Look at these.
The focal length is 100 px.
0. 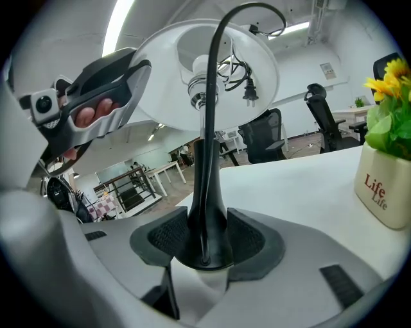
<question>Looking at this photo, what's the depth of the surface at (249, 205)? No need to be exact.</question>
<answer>About 0.2 meters.</answer>
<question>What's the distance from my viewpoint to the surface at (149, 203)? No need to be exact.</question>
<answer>About 2.2 meters.</answer>
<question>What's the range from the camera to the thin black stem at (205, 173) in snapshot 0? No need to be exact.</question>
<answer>About 0.1 meters.</answer>
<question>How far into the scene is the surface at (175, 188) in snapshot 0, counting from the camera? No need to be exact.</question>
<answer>About 2.9 meters.</answer>
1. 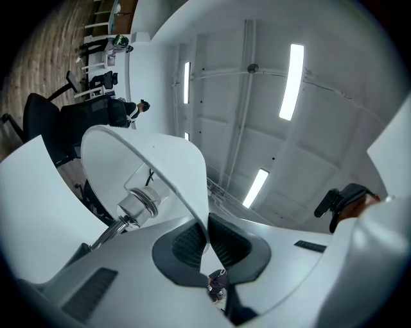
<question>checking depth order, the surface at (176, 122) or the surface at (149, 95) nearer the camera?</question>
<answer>The surface at (149, 95).</answer>
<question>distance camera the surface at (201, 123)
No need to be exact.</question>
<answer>About 3.3 meters.</answer>
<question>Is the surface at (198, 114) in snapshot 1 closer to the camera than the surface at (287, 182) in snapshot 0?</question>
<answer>No.</answer>
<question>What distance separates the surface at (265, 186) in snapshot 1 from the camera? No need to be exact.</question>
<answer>About 2.6 meters.</answer>
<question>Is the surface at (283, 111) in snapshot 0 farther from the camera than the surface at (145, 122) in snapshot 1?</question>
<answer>No.</answer>
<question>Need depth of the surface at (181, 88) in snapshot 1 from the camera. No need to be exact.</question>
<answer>About 2.9 meters.</answer>
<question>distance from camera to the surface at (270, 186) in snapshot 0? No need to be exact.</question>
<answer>About 0.2 meters.</answer>
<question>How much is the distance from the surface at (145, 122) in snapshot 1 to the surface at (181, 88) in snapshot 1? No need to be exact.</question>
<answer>About 1.8 meters.</answer>
